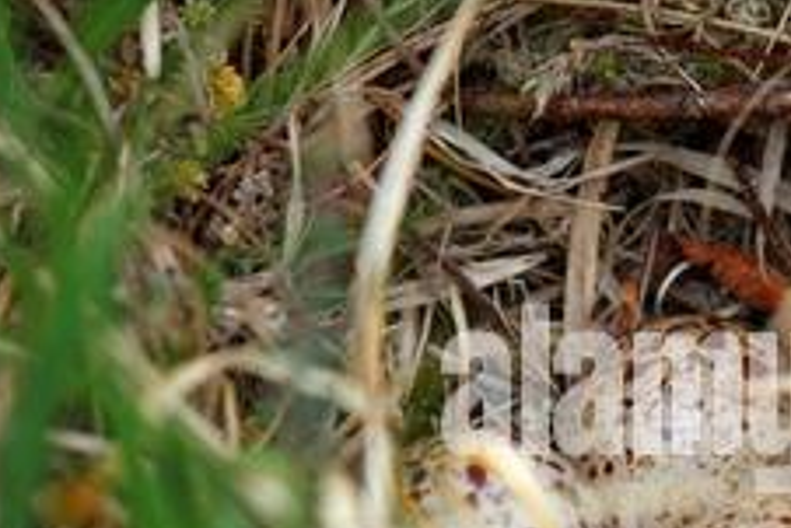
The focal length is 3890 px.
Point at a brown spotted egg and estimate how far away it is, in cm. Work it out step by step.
Position in the image: (691, 435)
Edge pixels: (593, 491), (785, 372)
Size in pixels = sqrt((785 - 593)**2 + (491 - 372)**2) = 226 px
Actual size ~ 3.1 cm
Depth = focal length * actual size / size in pixels = 3890 * 3.1 / 226 = 53.4 cm
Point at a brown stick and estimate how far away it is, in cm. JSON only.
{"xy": [684, 103], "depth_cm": 57.7}
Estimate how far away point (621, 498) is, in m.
0.519
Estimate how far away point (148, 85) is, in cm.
54.7
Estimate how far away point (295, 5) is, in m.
0.589
